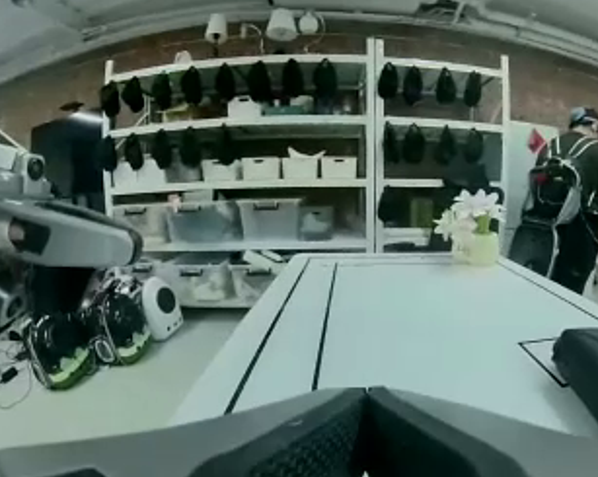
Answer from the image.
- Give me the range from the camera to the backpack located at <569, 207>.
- 3.7 feet
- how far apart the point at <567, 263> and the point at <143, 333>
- 8.5 feet
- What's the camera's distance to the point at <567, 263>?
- 3.9 feet
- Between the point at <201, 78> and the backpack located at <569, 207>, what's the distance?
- 8.2 feet
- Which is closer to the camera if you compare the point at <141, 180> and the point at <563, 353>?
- The point at <563, 353>
